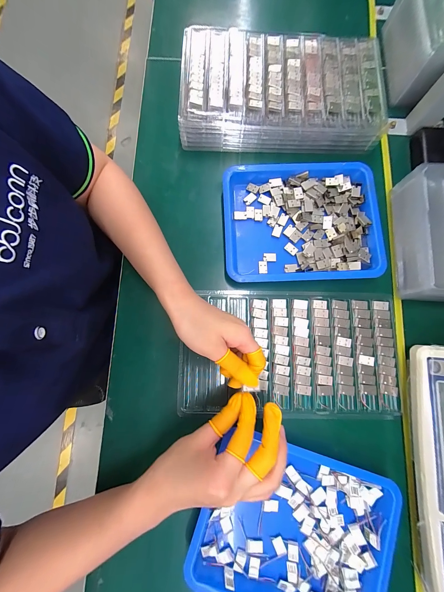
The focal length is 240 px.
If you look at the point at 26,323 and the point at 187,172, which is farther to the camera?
the point at 187,172

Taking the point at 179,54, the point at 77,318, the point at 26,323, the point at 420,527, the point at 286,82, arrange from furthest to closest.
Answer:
the point at 179,54 → the point at 286,82 → the point at 420,527 → the point at 77,318 → the point at 26,323

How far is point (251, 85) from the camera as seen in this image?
34.4 cm

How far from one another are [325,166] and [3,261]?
390 mm

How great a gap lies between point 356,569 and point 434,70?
64.9 cm

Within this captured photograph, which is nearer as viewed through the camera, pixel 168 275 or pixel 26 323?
pixel 26 323

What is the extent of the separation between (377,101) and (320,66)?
0.321ft

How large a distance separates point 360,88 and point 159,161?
0.31 meters

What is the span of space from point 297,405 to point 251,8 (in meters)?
0.85

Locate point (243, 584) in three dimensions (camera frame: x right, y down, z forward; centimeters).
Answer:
(2.4, 32.6, 26.9)

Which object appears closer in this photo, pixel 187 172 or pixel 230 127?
pixel 230 127

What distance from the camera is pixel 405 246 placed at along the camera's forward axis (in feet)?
1.09

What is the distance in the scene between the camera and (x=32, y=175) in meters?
0.19

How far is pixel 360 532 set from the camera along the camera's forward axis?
0.28m

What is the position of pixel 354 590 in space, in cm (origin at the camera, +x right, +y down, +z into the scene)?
(15.2, 33.7, 27.2)

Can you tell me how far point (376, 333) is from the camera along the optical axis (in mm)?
323

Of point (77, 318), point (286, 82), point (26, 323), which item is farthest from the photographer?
point (286, 82)

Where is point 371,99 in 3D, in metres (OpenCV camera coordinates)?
(0.214, -0.281, 0.341)

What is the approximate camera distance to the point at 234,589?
26.2 cm

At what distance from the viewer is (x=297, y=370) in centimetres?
31.5

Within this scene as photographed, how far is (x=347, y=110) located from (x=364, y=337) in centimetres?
32.4

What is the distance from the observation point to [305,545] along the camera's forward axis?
0.923 ft

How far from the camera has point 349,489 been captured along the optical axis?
289 millimetres
